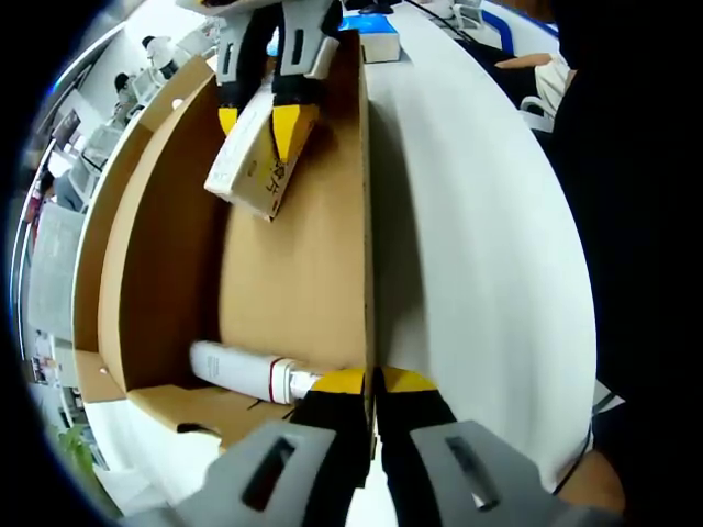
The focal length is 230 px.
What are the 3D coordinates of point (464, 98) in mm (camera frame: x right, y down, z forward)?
(118, -198, 200)

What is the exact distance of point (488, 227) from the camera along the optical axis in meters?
0.163

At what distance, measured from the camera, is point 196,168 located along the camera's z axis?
0.504ft

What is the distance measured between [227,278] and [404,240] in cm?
14.7

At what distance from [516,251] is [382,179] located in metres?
0.125

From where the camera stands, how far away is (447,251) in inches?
6.37

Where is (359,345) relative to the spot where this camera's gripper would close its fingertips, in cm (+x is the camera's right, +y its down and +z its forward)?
(0.0, 0.1, 2.2)

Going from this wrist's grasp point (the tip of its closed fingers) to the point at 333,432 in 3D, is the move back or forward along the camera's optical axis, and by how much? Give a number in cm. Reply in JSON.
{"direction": "back", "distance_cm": 7.0}

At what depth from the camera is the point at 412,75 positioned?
21.7cm

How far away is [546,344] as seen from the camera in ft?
0.444

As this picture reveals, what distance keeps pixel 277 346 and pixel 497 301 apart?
6.44 inches

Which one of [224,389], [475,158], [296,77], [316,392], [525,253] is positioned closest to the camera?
[316,392]

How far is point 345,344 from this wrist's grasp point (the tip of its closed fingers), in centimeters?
2.5

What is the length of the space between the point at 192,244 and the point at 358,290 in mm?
145

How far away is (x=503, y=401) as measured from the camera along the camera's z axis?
130 mm

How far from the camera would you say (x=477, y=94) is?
201mm

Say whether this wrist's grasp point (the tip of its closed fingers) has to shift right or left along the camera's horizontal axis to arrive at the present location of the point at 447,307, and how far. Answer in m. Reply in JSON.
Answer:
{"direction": "right", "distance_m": 0.061}

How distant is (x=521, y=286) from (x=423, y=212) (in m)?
0.097

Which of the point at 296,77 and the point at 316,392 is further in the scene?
the point at 296,77

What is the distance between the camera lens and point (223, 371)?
0.403 feet

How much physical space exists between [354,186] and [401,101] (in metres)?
0.129

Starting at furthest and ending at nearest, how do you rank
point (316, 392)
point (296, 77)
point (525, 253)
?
point (525, 253) > point (296, 77) > point (316, 392)

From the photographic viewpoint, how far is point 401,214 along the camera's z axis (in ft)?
0.565

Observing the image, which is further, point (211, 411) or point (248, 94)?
point (248, 94)

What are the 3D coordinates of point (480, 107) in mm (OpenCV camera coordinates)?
(135, -184, 195)

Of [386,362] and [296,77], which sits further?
[386,362]

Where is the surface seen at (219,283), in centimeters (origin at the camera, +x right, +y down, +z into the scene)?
(-12.4, 1.5, 17.1)
